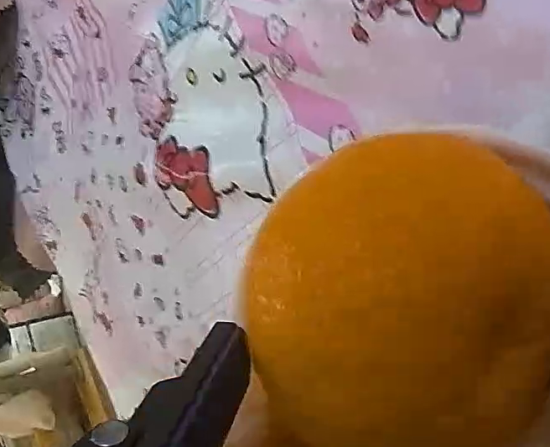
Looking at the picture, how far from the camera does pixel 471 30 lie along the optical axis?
0.135 metres

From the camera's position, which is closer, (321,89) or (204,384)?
(204,384)

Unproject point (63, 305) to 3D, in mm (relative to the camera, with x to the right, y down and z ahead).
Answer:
(-936, 355, 2103)

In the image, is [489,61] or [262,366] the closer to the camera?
[262,366]

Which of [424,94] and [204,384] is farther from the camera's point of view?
[424,94]

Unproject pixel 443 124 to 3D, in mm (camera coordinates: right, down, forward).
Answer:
(49, -30, 146)

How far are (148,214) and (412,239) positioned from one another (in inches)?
8.99

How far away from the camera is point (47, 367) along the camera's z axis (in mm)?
1456

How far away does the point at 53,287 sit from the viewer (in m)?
2.150

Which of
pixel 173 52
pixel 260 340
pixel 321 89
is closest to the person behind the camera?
pixel 260 340

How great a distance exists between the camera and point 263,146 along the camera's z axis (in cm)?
21.6

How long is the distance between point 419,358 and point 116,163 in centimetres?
27.3

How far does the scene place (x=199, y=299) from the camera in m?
0.267

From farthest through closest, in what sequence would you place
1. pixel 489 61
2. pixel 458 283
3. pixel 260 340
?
pixel 489 61, pixel 260 340, pixel 458 283

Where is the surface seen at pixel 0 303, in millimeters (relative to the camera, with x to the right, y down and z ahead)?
(-1252, 358, 2068)

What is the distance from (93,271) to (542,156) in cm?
33.3

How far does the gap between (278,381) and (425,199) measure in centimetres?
4.7

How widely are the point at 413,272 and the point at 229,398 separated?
0.047m

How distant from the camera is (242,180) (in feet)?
0.748

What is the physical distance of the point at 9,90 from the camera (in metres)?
0.434

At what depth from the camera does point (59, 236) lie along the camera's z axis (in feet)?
1.351

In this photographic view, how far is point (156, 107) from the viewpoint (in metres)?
0.282

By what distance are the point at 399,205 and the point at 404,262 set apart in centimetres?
1.1
